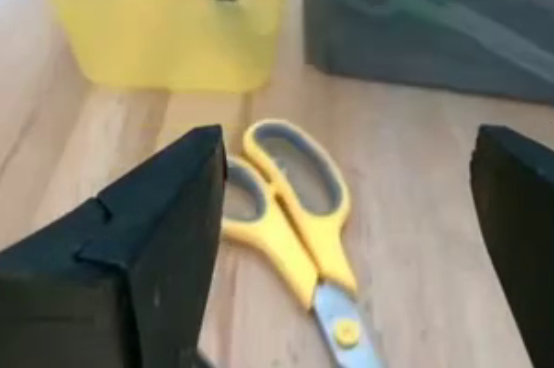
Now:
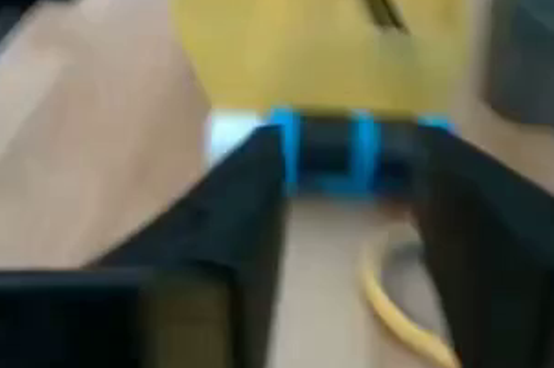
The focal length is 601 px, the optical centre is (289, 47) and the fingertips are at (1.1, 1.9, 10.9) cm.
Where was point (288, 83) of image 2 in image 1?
[152, 52]
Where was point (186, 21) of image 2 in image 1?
[65, 4]
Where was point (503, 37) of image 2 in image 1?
[318, 15]
